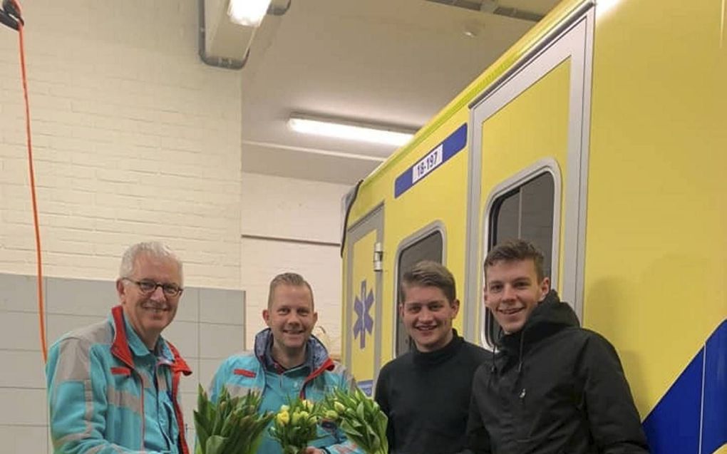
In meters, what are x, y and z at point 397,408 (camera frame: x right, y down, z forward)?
(0.11, 0.59, 2.41)

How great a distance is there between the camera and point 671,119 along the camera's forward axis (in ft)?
5.57

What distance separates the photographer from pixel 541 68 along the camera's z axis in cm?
234

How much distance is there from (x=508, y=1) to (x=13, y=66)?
379 cm

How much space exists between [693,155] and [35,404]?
16.3 feet

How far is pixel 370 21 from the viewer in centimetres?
624

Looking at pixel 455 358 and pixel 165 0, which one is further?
pixel 165 0

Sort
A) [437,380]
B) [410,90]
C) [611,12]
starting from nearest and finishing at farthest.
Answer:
[611,12]
[437,380]
[410,90]

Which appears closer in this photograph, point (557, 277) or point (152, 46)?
point (557, 277)

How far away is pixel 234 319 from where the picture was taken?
5.90 m

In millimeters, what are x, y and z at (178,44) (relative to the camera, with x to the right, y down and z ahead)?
(-1503, -1483, 6031)

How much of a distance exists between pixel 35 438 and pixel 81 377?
3708mm

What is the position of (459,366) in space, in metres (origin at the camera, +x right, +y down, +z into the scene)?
(0.31, 0.45, 2.38)

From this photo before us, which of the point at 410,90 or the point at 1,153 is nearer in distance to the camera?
the point at 1,153

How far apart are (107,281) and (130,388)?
143 inches

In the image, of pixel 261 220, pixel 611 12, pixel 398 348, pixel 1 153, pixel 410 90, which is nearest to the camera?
pixel 611 12

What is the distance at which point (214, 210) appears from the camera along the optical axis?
596cm

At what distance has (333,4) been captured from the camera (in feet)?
19.6

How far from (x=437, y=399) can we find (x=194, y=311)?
3.78m

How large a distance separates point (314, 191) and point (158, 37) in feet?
16.1

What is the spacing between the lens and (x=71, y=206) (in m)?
5.57

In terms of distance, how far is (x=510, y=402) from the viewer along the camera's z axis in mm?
1976

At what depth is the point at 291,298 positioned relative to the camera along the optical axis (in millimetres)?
2473
